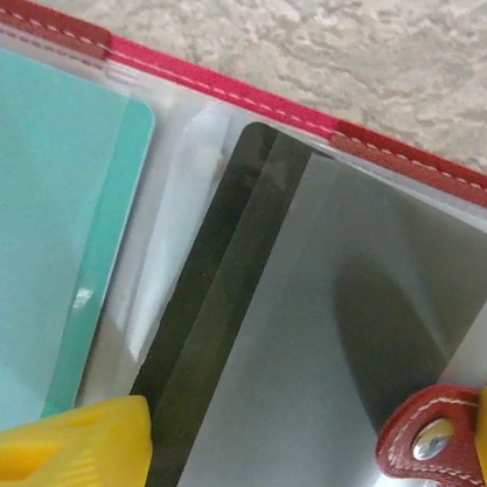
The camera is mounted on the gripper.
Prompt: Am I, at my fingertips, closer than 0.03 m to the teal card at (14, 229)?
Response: no

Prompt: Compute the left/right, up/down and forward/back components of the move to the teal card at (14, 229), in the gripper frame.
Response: left: 0.056 m; up: 0.038 m; forward: 0.008 m

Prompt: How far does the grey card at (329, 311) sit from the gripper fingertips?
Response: 0.023 m

